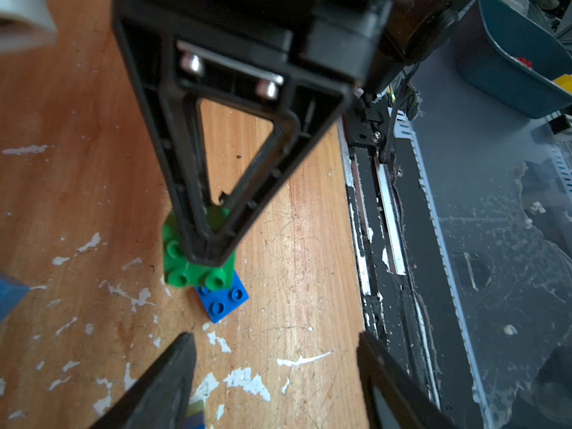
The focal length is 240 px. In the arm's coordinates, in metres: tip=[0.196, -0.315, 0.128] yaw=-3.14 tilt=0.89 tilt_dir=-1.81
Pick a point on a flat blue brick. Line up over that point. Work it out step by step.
Flat blue brick: at (225, 301)
Spot straight below the gripper: (236, 327)
Error right in the picture ≈ -0.012 m
Error up in the picture ≈ 0.018 m
Picture right, in the arm's axes = (cos(yaw), sin(yaw)) = (cos(-3.14), sin(-3.14)) = (-1.000, -0.002)
Picture up, in the arm's axes = (-sin(yaw), cos(yaw)) = (0.002, -1.000)
Move = error right × picture right + error up × picture up = -0.012 × (-1.000, -0.002) + 0.018 × (0.002, -1.000) = (0.012, -0.018) m
Goal = tip + move = (0.196, -0.315) + (0.012, -0.018) = (0.208, -0.333) m
Length of the move = √(0.012² + (-0.018)²) = 0.022 m
Already lined up (within 0.02 m)? 0.022 ≥ 0.02, so no
